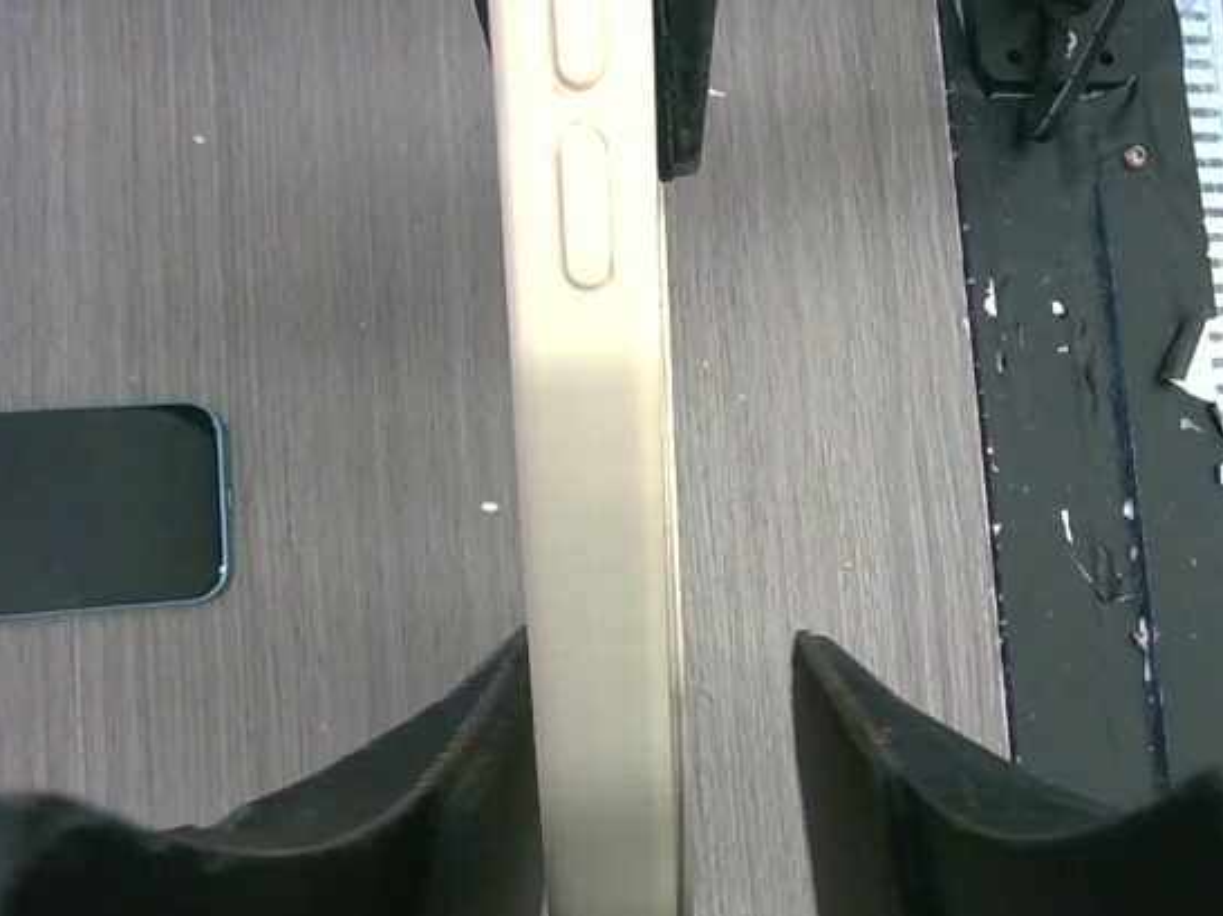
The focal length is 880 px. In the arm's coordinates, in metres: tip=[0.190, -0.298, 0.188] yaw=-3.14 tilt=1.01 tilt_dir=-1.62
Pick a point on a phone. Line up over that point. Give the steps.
Phone: at (104, 502)
Going straight down, the gripper lands at: (640, 654)
Error right in the image: about -0.185 m
Error up in the image: about 0.050 m
Image right, in the arm's axes = (cos(yaw), sin(yaw)) = (cos(-3.14), sin(-3.14)) = (-1.000, -0.002)
Image up, in the arm's axes = (-sin(yaw), cos(yaw)) = (0.002, -1.000)
Move = error right * image right + error up * image up = -0.185 * (-1.000, -0.002) + 0.050 * (0.002, -1.000) = (0.185, -0.050) m
Target = tip + move = (0.190, -0.298) + (0.185, -0.050) = (0.375, -0.348) m
Length of the move = sqrt(0.185^2 + (-0.050)^2) = 0.192 m
Already lined up (within 0.02 m)? 0.192 >= 0.02, so no
